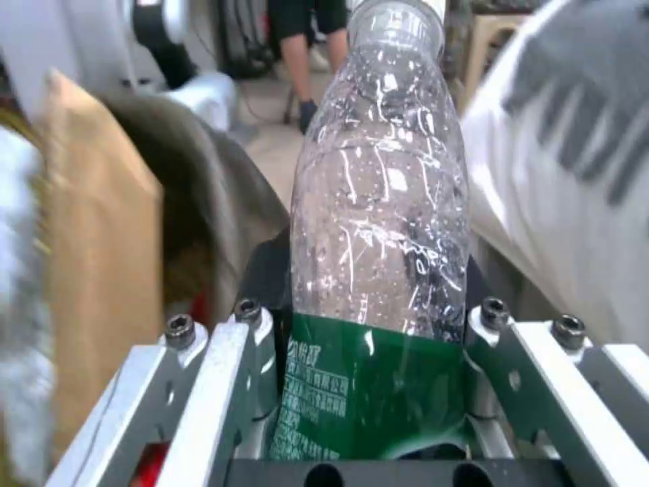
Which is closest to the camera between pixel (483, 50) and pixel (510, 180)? Pixel (510, 180)
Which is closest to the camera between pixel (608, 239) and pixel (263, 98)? Pixel (608, 239)
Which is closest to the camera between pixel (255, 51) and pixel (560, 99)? Pixel (560, 99)
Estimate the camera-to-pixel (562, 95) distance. Around 0.470 meters
